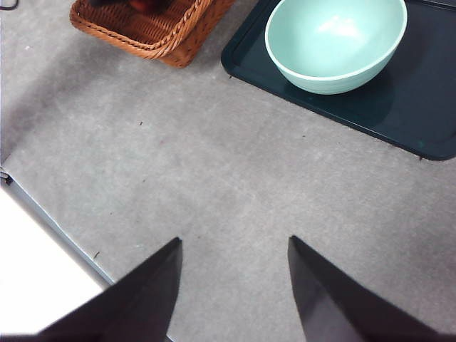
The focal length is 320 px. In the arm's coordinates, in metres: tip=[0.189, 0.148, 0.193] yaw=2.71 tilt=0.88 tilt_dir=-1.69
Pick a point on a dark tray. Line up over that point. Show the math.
Dark tray: pixel (399, 107)
Going straight down, the gripper lands at: (304, 291)
Error right in the image ≈ 0.101 m
Error up in the image ≈ 0.156 m
Image right, in the arm's axes = (cos(yaw), sin(yaw)) = (cos(2.71), sin(2.71)) = (-0.908, 0.418)
Image up, in the arm's axes = (-sin(yaw), cos(yaw)) = (-0.418, -0.908)
Move = error right * image right + error up * image up = 0.101 * (-0.908, 0.418) + 0.156 * (-0.418, -0.908) = (-0.157, -0.099) m
New position = tip + move = (0.189, 0.148) + (-0.157, -0.099) = (0.032, 0.049) m
Length of the move = sqrt((-0.157)^2 + (-0.099)^2) = 0.186 m
Lined up to begin with (within 0.02 m)? 0.186 >= 0.02, so no
